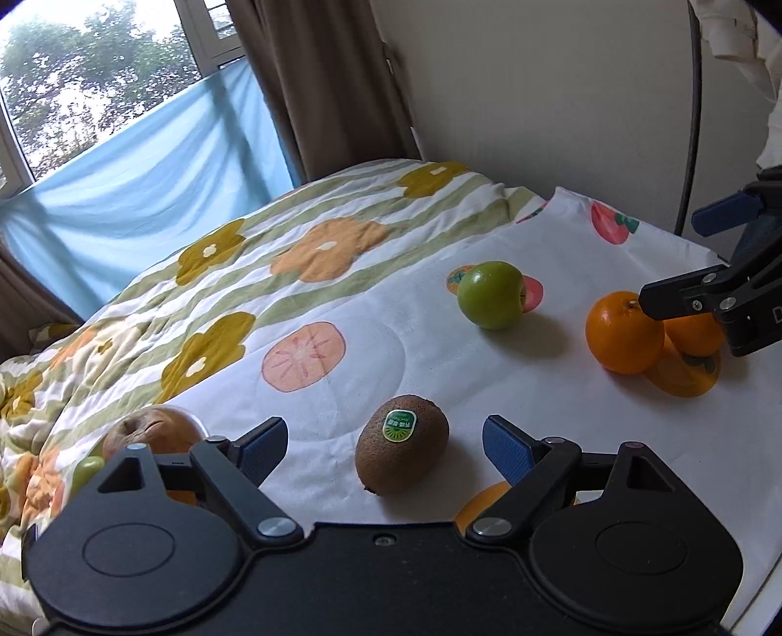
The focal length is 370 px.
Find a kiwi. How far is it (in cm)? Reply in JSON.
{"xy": [402, 444], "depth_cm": 19.6}
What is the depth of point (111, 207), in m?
1.111
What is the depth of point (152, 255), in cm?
129.7
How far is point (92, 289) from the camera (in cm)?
121.8
